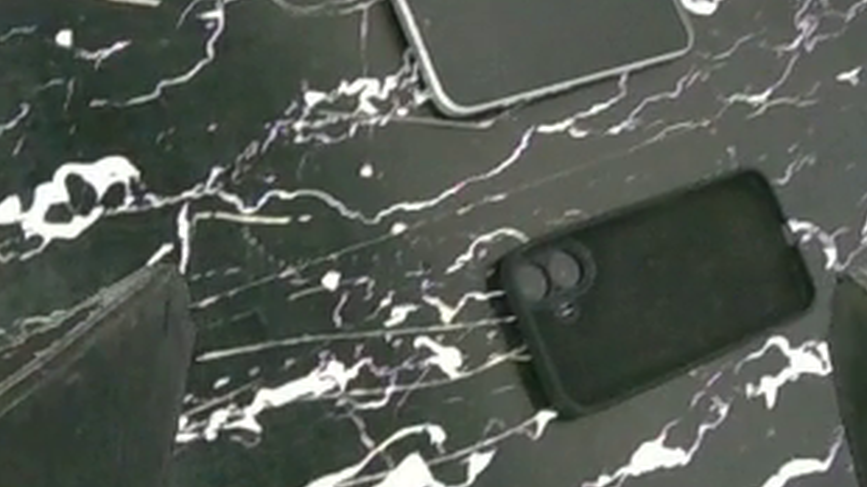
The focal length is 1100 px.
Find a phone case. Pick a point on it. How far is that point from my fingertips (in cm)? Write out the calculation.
Where the fingertips would meet: pixel (507, 292), depth ~ 14.9 cm
Phone case: pixel (641, 292), depth ~ 48.1 cm
Ahead = object depth - fingertip depth = 48.1 - 14.9 = 33.2 cm
Right of the fingertips ~ 5.5 cm
Down from the fingertips ~ 4.3 cm
Straight-line distance = sqrt(ahead**2 + right**2 + down**2) = sqrt(33.2**2 + 5.5**2 + 4.3**2) = 33.9 cm
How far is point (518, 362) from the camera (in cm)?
44.7
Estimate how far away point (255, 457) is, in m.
0.39
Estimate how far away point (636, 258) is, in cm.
48.6
